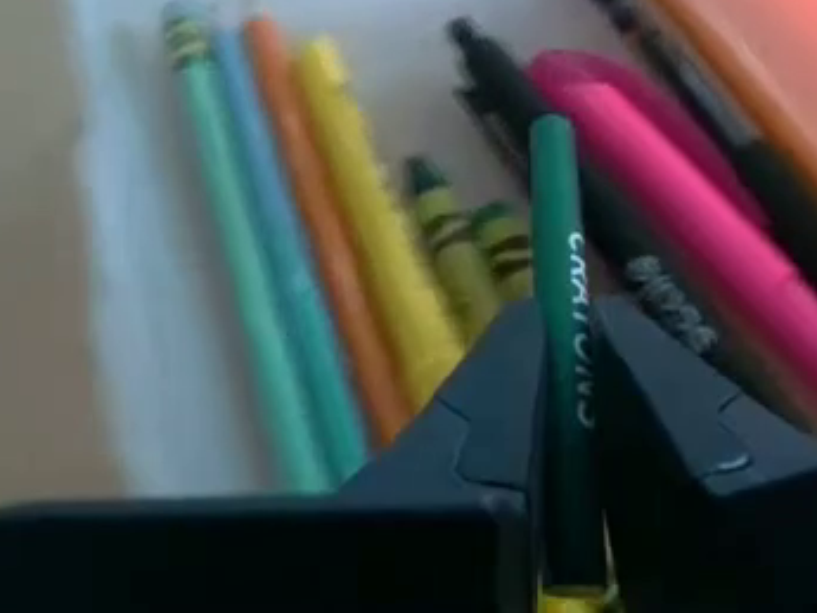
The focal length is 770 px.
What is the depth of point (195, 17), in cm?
17.2
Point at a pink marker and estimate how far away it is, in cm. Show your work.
Pixel: (747, 275)
Opposite edges: (720, 296), (770, 246)
Size in the image = sqrt((770 - 720)^2 + (296 - 246)^2) = 71 px
True size ≈ 1.2 cm
Distance from the camera = focal length * true size / size in the image = 770 * 1.2 / 71 = 13.0 cm
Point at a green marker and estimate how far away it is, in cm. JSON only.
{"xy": [574, 505], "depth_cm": 8.3}
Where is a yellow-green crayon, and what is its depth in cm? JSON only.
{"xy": [462, 270], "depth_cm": 13.5}
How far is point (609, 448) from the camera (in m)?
0.081
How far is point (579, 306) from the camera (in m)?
0.101
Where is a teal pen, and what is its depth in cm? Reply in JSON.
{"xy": [299, 457], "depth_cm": 11.6}
